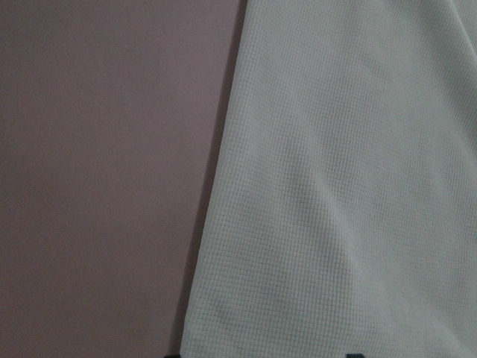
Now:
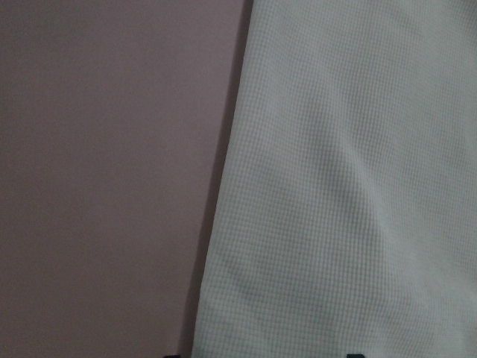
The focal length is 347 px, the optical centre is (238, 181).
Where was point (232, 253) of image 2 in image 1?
[214, 287]
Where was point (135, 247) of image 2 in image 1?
[124, 283]
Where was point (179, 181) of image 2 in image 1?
[166, 220]
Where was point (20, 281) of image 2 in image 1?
[17, 316]
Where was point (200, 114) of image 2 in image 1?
[186, 158]
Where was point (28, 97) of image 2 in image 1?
[28, 145]
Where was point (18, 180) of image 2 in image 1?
[17, 222]
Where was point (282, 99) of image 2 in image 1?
[263, 142]
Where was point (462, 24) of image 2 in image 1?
[430, 69]
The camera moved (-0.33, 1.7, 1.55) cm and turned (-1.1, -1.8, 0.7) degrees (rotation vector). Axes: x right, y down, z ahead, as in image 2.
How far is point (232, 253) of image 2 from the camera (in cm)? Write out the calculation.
Same point in image 1: (214, 287)
Lens distortion: small
With the camera's turn undone = (214, 287) rotated by (1.1, 1.8, -0.7) degrees = (226, 280)
Shift in y = 280 - 253 = 27 px
Pixels from centre = 280 - 181 = 99 px
Depth = (focal length * move down - pixels from centre * move ahead) / shift = (347 * 1.7 - 99 * 1.55) / 27 = (589.9 - 153.45) / 27 = 436.45 / 27 = 16.2 cm
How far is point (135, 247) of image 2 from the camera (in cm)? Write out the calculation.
Same point in image 1: (124, 283)
Lens distortion: small
With the camera's turn undone = (124, 283) rotated by (1.1, 1.8, -0.7) degrees = (138, 276)
Shift in y = 276 - 247 = 29 px
Pixels from centre = 276 - 181 = 95 px
Depth = (focal length * move down - pixels from centre * move ahead) / shift = (347 * 1.7 - 95 * 1.55) / 29 = (589.9 - 147.25) / 29 = 442.65 / 29 = 15.3 cm
